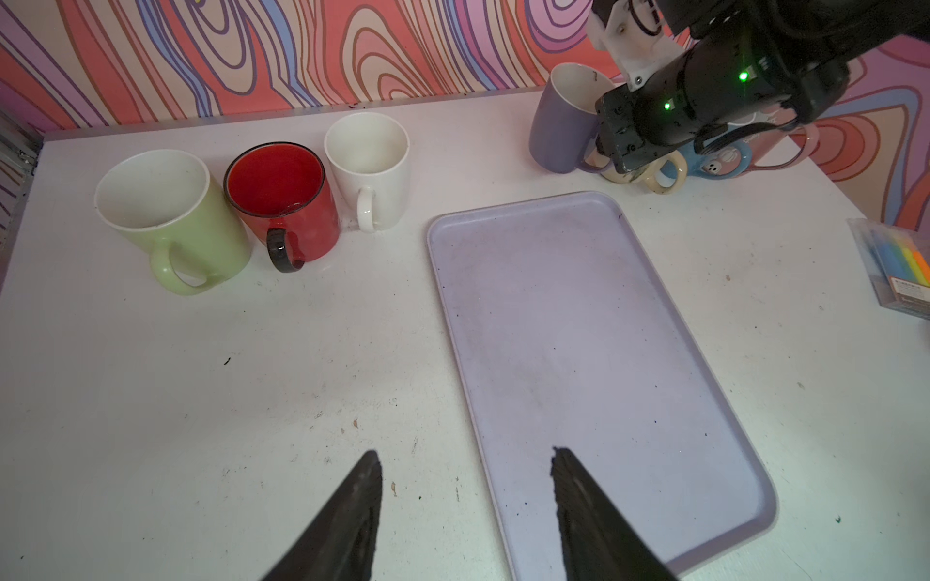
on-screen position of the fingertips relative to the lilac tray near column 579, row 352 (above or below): below
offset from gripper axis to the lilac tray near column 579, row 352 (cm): 13 to the right / 13 down
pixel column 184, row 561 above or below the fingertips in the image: below
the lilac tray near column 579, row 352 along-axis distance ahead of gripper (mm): 227
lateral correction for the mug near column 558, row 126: right
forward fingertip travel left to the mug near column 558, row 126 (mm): 340
